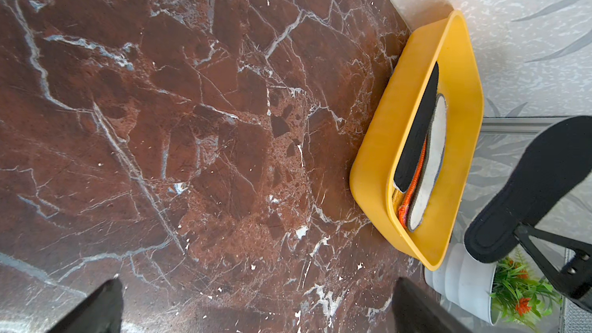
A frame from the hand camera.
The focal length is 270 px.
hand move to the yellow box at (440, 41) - 262 millimeters to the right, 33 millimeters up and 344 millimeters forward.
